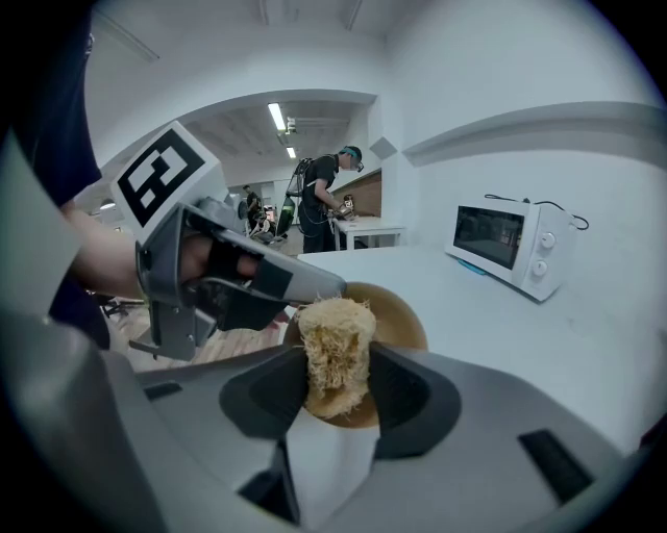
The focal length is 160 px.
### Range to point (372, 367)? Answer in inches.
3.5 in.

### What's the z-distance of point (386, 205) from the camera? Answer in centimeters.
172.1 cm.

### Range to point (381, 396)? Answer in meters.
0.075 m.

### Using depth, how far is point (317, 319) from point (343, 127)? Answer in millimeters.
4372 mm.

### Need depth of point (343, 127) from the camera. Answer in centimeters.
300.2 cm.

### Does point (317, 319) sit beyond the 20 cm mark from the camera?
No.

